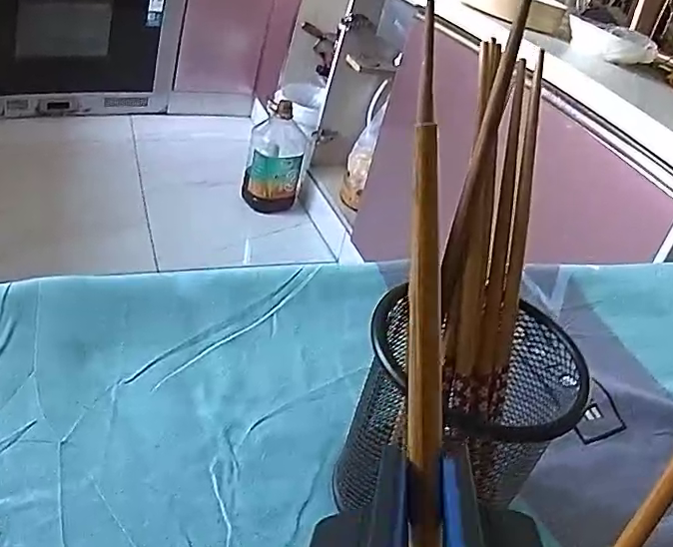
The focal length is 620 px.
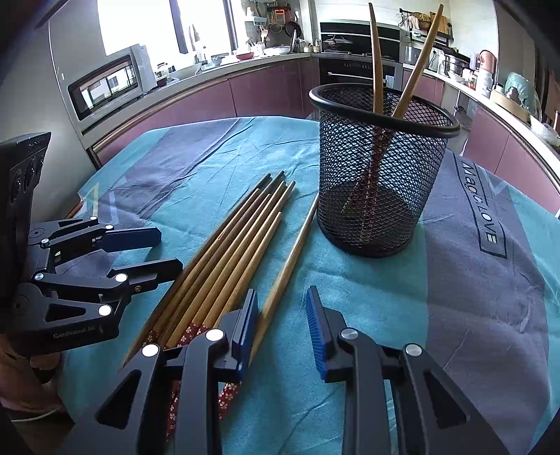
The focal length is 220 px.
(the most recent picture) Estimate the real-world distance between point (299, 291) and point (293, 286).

0.5 cm.

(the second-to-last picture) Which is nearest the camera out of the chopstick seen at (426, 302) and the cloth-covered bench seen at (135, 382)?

The chopstick.

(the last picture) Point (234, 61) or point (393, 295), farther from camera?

Point (234, 61).

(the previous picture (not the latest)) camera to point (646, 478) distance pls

30.7 cm.

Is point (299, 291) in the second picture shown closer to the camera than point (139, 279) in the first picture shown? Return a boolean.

True

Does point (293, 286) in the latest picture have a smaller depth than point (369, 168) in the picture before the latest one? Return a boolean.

True

